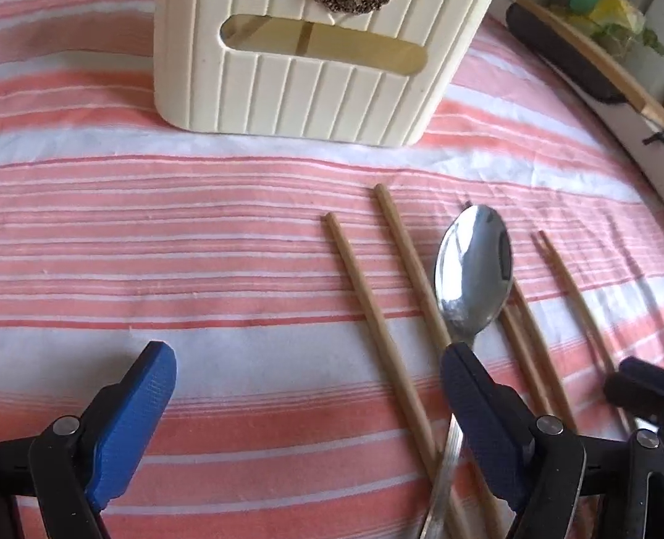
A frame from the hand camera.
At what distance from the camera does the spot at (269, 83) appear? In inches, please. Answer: Close to 6.3 inches.
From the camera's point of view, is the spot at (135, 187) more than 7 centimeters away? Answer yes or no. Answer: yes
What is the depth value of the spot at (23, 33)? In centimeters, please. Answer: Around 18.4 centimeters.
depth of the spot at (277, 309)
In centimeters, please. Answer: The spot at (277, 309) sits about 13.9 centimeters away.
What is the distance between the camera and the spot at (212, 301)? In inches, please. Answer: Estimated at 5.2 inches.
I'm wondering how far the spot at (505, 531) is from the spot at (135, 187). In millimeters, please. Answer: Roughly 209 millimeters.
